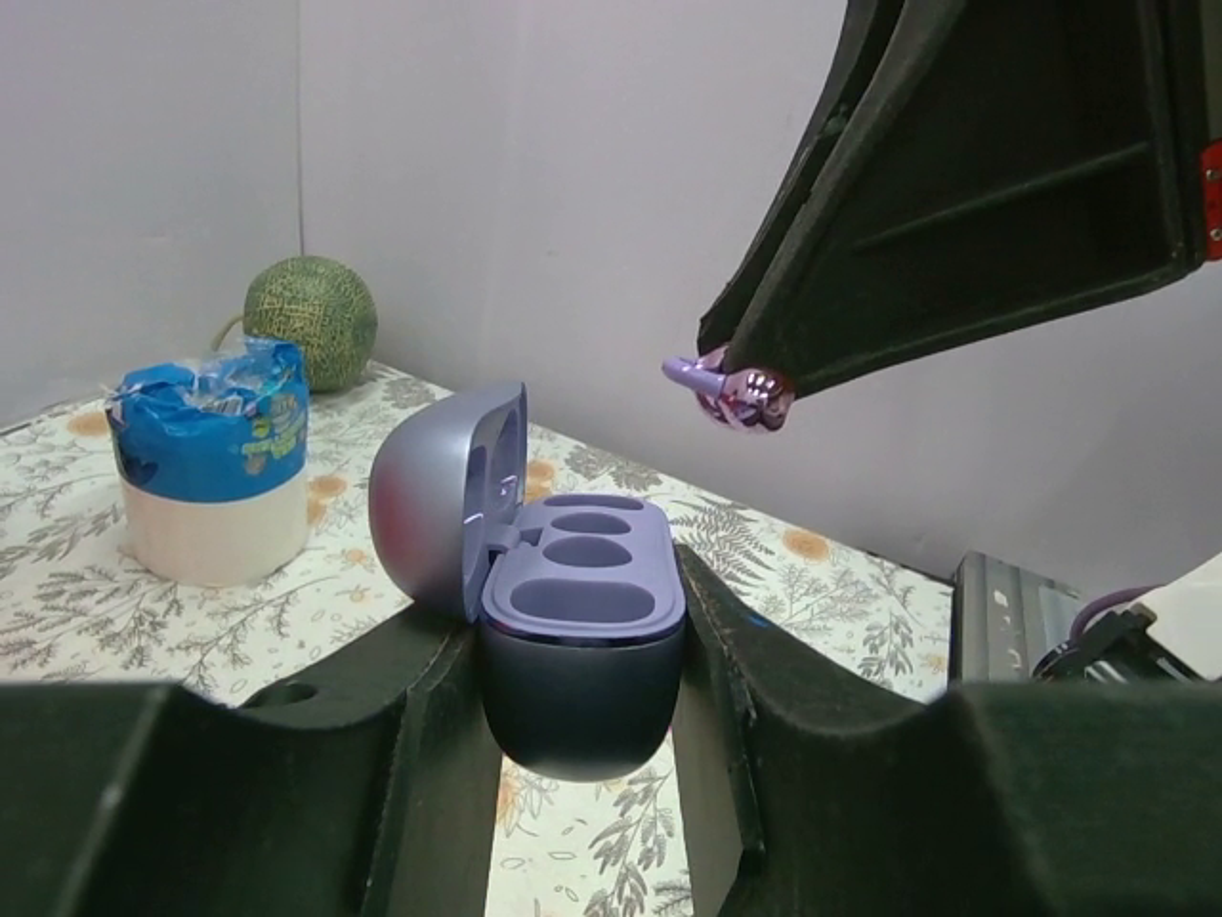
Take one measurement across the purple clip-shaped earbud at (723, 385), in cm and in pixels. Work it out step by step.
Physical size ≈ 2.6 cm
Opposite edges: (669, 359), (786, 417)
Size in pixels = sqrt((786 - 669)^2 + (417 - 359)^2) = 131 px
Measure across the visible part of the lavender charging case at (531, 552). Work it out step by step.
Physical size ≈ 5.4 cm
Opposite edges: (435, 403), (658, 748)
Size in pixels = sqrt((658 - 435)^2 + (748 - 403)^2) = 411 px
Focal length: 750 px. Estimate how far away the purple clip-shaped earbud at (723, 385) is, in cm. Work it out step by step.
Depth = focal length * physical size / size in pixels = 750 * 2.6 / 131 = 14.9 cm
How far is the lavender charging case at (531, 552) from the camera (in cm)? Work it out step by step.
Depth = focal length * physical size / size in pixels = 750 * 5.4 / 411 = 9.9 cm
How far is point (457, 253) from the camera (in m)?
0.745
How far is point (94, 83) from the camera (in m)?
0.571
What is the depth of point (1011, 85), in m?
0.128
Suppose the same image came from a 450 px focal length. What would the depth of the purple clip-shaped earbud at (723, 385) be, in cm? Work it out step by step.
Depth = focal length * physical size / size in pixels = 450 * 2.6 / 131 = 8.9 cm
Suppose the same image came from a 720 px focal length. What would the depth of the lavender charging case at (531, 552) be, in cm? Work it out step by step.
Depth = focal length * physical size / size in pixels = 720 * 5.4 / 411 = 9.5 cm
